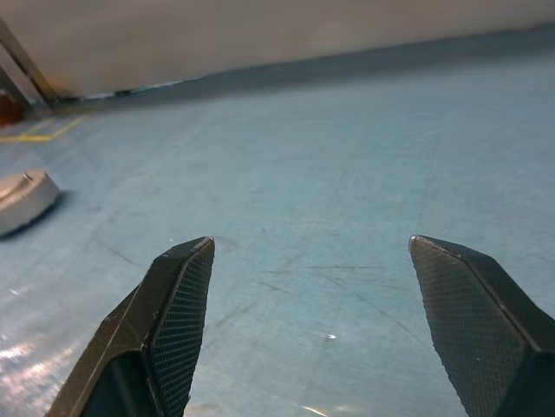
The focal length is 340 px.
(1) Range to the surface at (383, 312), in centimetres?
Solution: Around 20 centimetres
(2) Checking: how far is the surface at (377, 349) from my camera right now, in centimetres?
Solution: Around 18 centimetres
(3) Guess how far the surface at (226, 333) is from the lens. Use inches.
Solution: Around 9 inches
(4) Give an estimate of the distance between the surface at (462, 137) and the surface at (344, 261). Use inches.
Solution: Around 7 inches
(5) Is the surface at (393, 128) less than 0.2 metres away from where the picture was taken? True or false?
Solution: False
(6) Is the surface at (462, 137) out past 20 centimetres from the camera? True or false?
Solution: True
